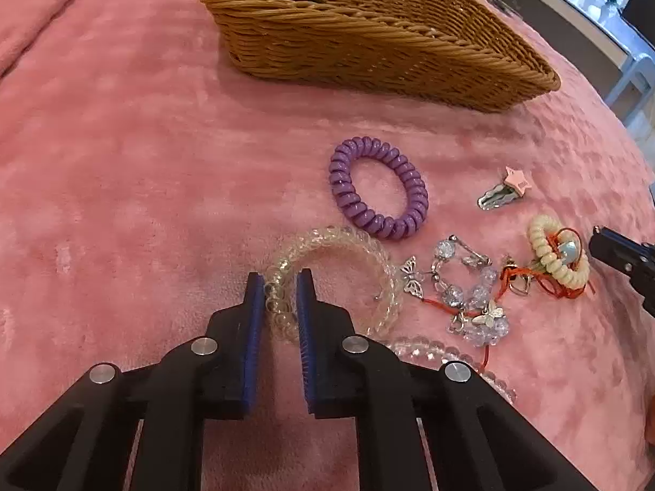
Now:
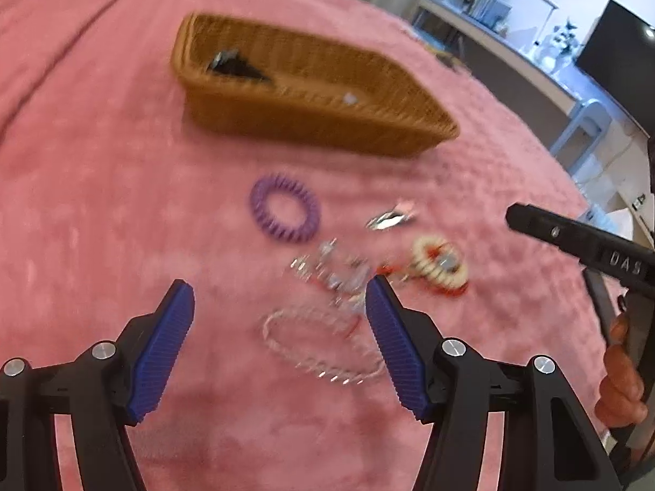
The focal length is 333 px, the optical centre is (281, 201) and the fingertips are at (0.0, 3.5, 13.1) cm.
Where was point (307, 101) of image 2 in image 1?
[391, 30]
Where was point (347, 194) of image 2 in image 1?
[449, 162]
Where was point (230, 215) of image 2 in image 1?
[302, 203]
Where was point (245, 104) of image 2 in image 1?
[307, 35]
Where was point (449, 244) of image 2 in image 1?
[568, 230]
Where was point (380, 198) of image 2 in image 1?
[485, 166]
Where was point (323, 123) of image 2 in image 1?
[410, 64]
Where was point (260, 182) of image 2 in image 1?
[342, 147]
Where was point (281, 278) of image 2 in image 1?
[389, 290]
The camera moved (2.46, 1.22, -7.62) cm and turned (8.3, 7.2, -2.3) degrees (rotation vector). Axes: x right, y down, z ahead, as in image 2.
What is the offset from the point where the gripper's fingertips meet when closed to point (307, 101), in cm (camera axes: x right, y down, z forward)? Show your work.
Same point in image 1: (391, 30)
Lens distortion: too large to triangulate
Estimated depth ≈ 24.5 cm
Right of the camera ≈ 2.0 cm
Down from the camera ≈ -7.6 cm
From the fingertips = (right, down, depth) − fingertips = (2.0, -7.6, 24.5) − (0.0, 3.5, 13.1) = (2.0, -11.1, 11.4) cm
If I closed now, would that point be between the fingertips? no
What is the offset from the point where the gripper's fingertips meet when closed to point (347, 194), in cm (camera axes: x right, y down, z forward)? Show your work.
Same point in image 1: (449, 162)
Lens distortion: too large to triangulate
Estimated depth ≈ 27.2 cm
Right of the camera = (x − centre x) × depth / focal length = (347 − 281) × 27.2 / 333 = 5.4 cm
Down from the camera = (y − centre y) × depth / focal length = (194 − 201) × 27.2 / 333 = -0.6 cm
From the fingertips = (right, down, depth) − fingertips = (5.4, -0.6, 27.2) − (0.0, 3.5, 13.1) = (5.4, -4.1, 14.1) cm
If I closed now, would that point be between the fingertips? no
